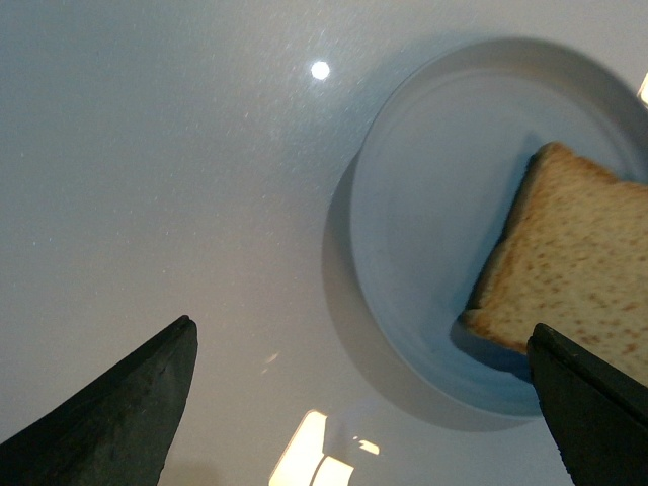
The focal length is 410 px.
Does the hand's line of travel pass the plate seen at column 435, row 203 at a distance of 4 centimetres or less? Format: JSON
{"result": false}
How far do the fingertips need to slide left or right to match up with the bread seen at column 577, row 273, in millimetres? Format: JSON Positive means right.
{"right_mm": 117}
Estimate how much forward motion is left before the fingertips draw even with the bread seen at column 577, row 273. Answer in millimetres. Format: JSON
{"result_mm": 88}
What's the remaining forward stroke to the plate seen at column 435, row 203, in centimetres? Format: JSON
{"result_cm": 12.9}
